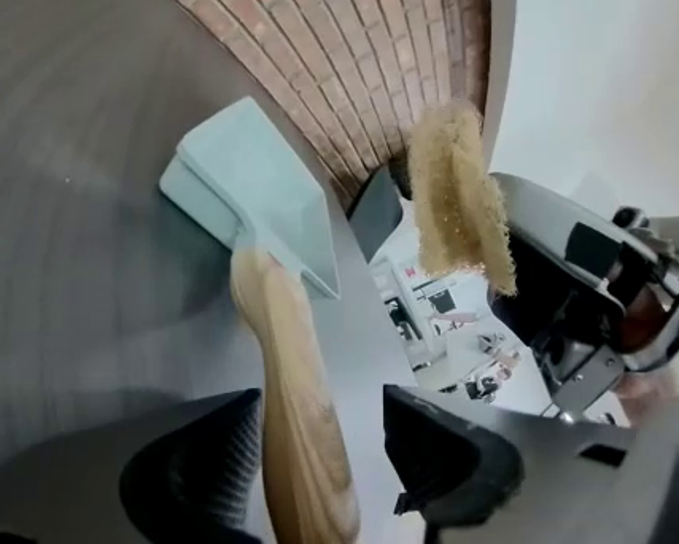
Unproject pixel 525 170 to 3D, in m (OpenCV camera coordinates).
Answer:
(1.024, -0.550, 1.094)

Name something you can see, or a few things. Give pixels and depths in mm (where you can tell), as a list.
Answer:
- scrubber (457, 198): 111 mm
- handle (302, 428)
- pan (263, 190)

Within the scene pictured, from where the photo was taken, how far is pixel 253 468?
0.075 m

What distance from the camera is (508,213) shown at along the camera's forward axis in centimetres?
10.4

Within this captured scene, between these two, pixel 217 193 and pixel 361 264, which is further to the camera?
pixel 361 264

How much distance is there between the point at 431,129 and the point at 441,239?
56 mm

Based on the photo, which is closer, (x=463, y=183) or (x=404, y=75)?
(x=463, y=183)

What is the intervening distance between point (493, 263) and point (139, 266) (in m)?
0.173

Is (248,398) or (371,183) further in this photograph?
(371,183)

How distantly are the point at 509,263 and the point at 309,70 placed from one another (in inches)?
25.88

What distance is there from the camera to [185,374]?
8.5cm

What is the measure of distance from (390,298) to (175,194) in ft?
4.215

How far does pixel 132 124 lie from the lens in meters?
0.105

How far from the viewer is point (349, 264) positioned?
1.452 feet

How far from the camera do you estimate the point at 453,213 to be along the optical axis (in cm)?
11.9

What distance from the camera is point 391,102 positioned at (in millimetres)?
684

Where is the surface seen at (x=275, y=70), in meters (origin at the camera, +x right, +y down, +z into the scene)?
(-0.146, -0.489, 0.469)

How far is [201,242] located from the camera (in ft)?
0.423
